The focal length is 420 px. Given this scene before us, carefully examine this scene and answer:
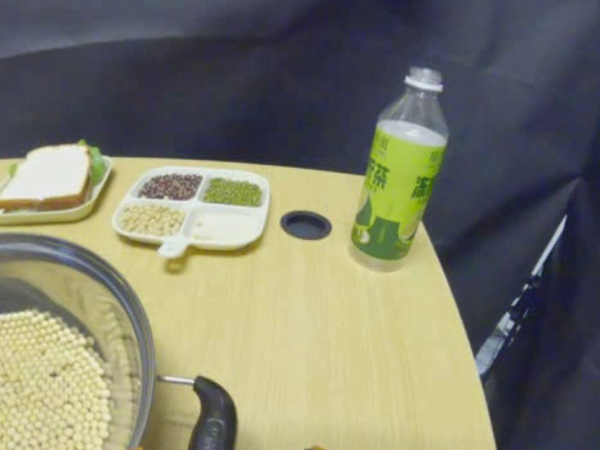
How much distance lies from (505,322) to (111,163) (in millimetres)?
1000

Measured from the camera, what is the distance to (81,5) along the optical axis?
0.517 metres

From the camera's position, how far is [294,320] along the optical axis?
331 millimetres

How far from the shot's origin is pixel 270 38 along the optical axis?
58.5 centimetres

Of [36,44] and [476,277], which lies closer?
[36,44]

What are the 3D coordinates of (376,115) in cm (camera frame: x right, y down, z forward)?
(13.0, -20.8, 66.3)

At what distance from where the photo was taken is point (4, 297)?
0.262 meters

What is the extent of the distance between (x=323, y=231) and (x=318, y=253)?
0.147ft

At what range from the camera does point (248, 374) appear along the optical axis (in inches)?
10.88

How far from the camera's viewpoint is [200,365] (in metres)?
0.279

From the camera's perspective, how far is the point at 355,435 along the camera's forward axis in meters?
0.240

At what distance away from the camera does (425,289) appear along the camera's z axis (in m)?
0.387

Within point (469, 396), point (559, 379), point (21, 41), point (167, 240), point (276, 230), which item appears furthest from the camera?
point (559, 379)

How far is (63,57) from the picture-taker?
22.11 inches

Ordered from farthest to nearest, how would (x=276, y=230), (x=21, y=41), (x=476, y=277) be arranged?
(x=476, y=277), (x=21, y=41), (x=276, y=230)

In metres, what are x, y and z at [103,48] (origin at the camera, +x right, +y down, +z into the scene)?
(-0.294, -0.343, 0.566)

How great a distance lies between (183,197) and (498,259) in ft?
2.216

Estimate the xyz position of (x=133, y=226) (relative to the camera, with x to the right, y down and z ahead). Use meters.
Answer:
(-0.168, -0.002, 0.400)

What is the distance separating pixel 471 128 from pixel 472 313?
0.512m

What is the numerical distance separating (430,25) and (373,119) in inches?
8.45

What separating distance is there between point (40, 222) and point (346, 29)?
53.2 cm

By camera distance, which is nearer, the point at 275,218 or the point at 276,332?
the point at 276,332
